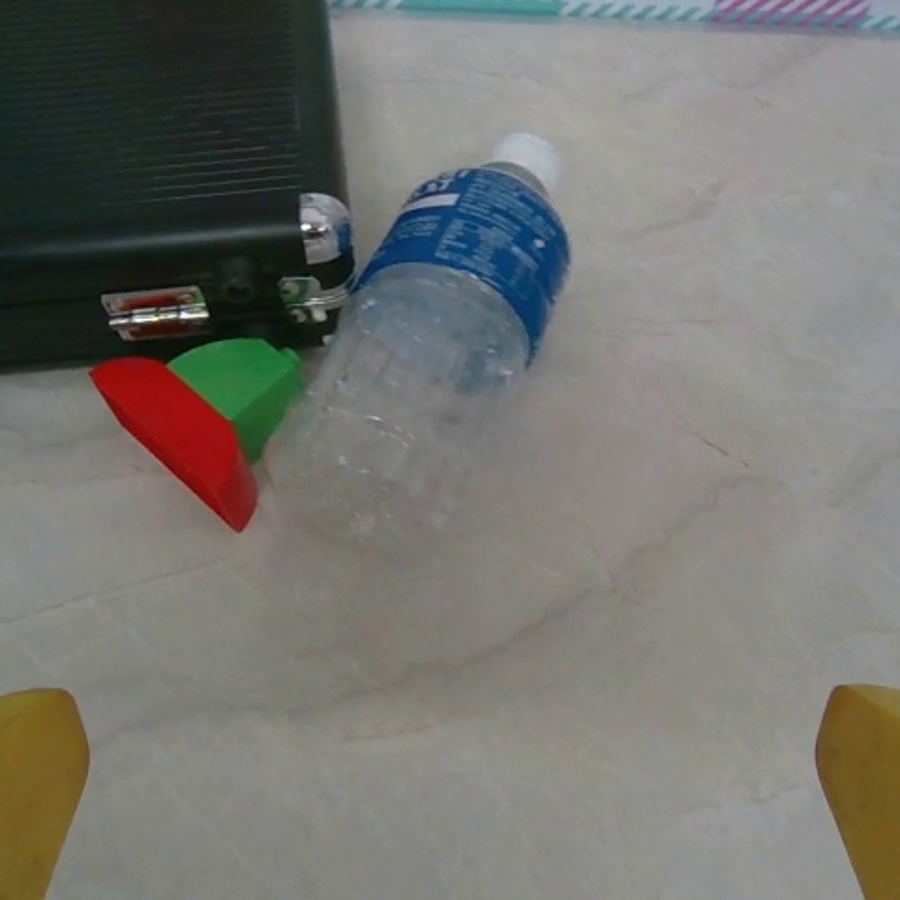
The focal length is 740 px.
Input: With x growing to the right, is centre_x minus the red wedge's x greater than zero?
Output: Yes.
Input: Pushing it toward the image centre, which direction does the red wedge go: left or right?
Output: Right.
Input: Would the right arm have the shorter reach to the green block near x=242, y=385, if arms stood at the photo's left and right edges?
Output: No.
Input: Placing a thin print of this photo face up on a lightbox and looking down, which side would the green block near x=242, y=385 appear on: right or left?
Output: Left.
